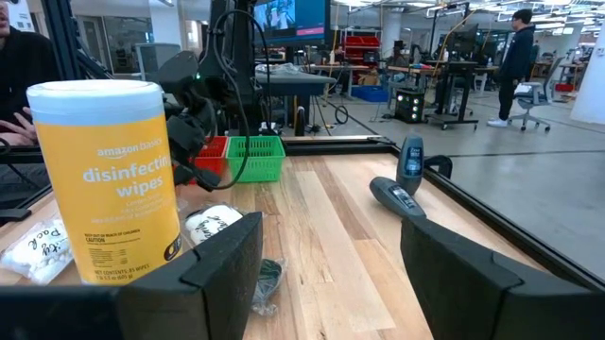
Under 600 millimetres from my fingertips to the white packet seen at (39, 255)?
Yes.
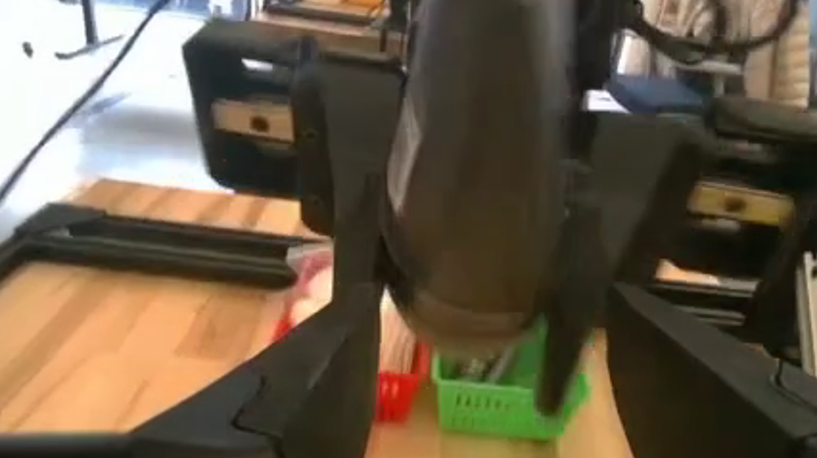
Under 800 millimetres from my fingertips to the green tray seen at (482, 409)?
Yes.
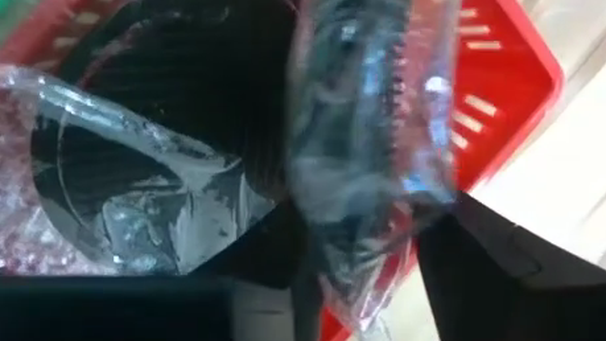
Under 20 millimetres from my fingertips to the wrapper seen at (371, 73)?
No.
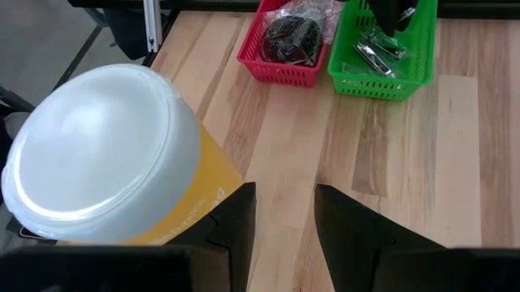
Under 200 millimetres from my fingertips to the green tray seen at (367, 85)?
No.
